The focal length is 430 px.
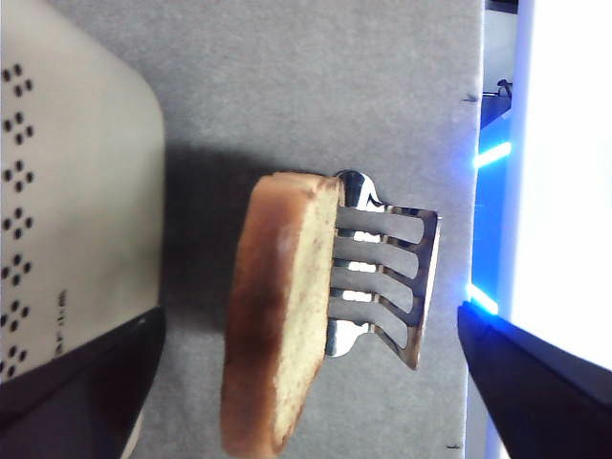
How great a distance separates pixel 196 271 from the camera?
275 millimetres

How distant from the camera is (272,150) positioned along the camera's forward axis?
271 mm

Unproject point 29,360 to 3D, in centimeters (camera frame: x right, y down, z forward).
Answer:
(-8.9, 4.1, 13.6)

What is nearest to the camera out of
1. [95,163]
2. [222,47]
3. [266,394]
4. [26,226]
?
[266,394]

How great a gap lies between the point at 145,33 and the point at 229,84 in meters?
0.06

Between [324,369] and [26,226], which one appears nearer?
[26,226]

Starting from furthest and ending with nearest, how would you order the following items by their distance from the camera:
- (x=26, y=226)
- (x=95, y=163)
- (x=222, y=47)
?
(x=222, y=47), (x=95, y=163), (x=26, y=226)

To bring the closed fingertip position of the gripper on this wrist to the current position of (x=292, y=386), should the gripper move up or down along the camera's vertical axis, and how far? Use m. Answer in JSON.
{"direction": "down", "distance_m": 0.033}

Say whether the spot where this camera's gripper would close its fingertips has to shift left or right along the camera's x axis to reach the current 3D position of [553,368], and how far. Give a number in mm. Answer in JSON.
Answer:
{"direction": "right", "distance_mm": 44}

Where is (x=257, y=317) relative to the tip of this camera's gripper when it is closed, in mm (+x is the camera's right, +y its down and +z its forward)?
(-17, 0, -3)

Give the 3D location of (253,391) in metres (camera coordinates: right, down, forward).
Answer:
(-0.012, 0.033, 0.089)

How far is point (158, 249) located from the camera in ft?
0.82

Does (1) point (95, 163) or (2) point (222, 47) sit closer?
(1) point (95, 163)

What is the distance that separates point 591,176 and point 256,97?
216mm

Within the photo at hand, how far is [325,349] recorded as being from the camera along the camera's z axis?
27.6 cm

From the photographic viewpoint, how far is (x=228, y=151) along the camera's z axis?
27.1cm

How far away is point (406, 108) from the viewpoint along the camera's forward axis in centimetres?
26.8

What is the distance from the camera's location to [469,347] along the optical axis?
0.378ft

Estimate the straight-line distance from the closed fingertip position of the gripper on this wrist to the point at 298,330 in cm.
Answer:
3.3

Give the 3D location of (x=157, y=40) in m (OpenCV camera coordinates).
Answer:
(-0.095, -0.116, 0.266)

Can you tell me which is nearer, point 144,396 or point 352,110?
point 144,396

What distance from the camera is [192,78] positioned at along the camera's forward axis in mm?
268

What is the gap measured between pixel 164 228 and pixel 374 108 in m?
0.15

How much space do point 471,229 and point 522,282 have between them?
1.91 inches

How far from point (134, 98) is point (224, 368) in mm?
170

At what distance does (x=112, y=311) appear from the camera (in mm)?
193

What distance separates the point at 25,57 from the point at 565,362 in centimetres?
16.1
